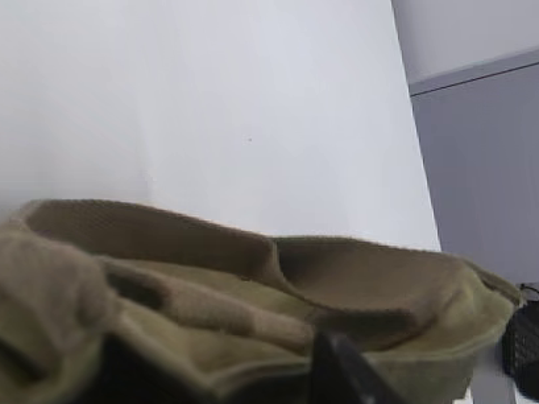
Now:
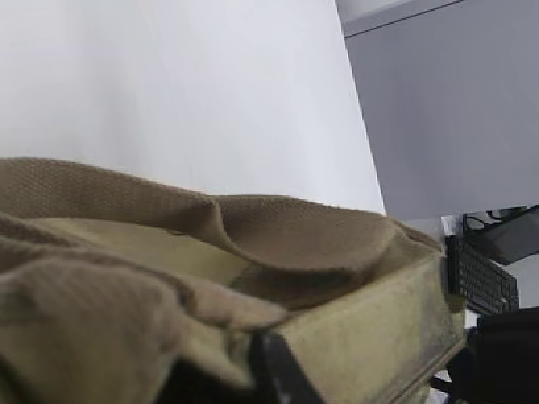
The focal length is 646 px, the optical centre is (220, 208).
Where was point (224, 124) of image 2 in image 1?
[291, 173]
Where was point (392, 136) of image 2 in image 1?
[449, 198]
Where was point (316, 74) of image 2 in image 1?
[382, 130]
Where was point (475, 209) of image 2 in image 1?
[532, 280]
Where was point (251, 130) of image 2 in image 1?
[316, 180]
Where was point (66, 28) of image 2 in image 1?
[150, 71]
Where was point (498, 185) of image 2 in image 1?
out of view
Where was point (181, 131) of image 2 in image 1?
[249, 176]
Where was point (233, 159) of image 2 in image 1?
[298, 207]
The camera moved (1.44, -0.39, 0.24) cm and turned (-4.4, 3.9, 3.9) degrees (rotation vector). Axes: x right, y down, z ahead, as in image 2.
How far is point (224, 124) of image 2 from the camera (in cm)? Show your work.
In image 1: (291, 173)
Lens distortion: small
Corrected for the turn = (291, 173) rotated by (4.4, -3.9, -3.9) degrees = (243, 120)
Disparity in x = 243 − 224 = 19 px
Pixels from centre = 243 − 220 = 23 px
Depth = (focal length × move right − pixels from centre × move ahead) / disparity = (646 × 1.44 − 23 × 0.24) / 19 = (930.24 − 5.52) / 19 = 924.72 / 19 = 48.7 cm
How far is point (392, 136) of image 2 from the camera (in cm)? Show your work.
In image 1: (449, 198)
Lens distortion: small
Corrected for the turn = (449, 198) rotated by (4.4, -3.9, -3.9) degrees = (399, 135)
Disparity in x = 399 − 392 = 7 px, too small to triangulate
Depth ≈ 138.9 cm
